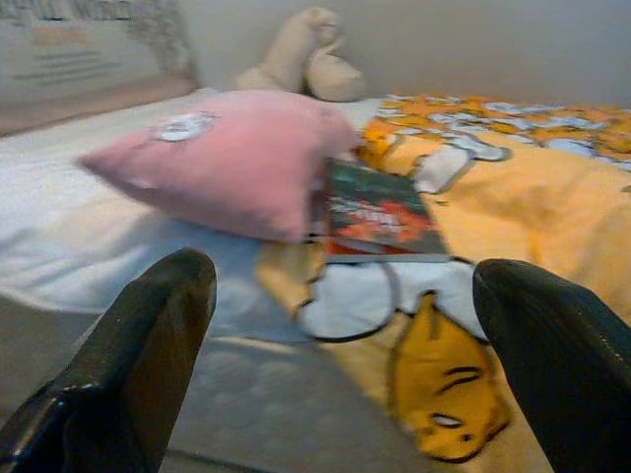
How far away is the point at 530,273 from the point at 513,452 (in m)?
0.373

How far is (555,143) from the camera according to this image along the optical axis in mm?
841

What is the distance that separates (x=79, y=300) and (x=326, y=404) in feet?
1.042

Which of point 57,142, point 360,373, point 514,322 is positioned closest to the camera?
point 514,322

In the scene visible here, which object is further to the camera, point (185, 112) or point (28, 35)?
point (28, 35)

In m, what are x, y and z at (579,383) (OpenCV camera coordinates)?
(0.043, 0.025, 0.065)

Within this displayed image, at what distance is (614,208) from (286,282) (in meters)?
0.337

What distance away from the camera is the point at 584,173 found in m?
0.457

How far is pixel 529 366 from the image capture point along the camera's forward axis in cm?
7.9

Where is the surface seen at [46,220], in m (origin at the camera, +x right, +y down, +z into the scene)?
(-0.368, -0.017, 0.546)

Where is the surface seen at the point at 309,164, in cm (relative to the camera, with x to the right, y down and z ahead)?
(-0.8, -8.2, 47.9)

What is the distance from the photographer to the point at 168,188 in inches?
17.00

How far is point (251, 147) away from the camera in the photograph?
442mm

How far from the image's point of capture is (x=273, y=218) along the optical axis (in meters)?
0.412

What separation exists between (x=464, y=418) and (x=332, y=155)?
0.373m

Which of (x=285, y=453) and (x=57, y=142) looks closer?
(x=285, y=453)

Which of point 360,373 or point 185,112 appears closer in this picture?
point 360,373

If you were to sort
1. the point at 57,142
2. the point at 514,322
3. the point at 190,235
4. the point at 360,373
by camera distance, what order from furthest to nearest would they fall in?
the point at 57,142 → the point at 190,235 → the point at 360,373 → the point at 514,322

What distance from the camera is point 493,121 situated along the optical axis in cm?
105.1

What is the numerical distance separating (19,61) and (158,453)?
1231mm

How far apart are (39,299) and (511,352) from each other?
544 millimetres

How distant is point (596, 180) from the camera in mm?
437

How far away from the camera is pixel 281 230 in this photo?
41.2 centimetres
